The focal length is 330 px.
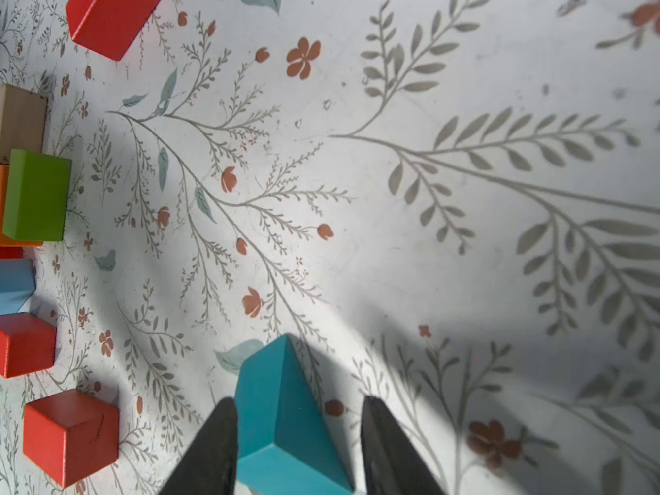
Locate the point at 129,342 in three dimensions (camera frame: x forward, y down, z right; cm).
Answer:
(19.4, 5.3, -12.2)

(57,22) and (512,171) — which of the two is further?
(57,22)

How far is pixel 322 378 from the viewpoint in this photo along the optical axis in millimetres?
130

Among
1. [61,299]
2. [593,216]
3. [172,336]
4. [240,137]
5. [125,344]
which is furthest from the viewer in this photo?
[61,299]

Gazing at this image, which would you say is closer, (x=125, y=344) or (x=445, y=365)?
(x=445, y=365)

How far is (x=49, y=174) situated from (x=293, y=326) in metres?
0.225

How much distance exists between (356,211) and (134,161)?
154 mm

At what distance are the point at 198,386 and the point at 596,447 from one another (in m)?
0.151

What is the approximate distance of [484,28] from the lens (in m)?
0.103

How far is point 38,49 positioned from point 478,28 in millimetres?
373

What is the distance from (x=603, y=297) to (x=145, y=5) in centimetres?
25.1

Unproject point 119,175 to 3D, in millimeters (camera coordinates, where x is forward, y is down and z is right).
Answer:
(203, -44, -137)

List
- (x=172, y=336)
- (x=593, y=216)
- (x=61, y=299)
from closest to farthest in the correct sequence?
(x=593, y=216) → (x=172, y=336) → (x=61, y=299)

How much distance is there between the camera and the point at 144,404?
7.28 inches

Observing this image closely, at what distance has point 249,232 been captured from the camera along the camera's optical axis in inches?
5.83

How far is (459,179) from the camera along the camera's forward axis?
0.349ft

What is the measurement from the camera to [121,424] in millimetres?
197

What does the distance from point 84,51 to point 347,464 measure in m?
0.307

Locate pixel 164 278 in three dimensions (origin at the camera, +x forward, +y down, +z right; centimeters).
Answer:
(17.8, 1.6, -9.3)

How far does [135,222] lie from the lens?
193 mm

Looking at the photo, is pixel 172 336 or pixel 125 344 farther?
pixel 125 344

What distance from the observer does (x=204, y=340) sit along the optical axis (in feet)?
0.530

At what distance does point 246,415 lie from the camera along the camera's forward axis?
4.79 inches
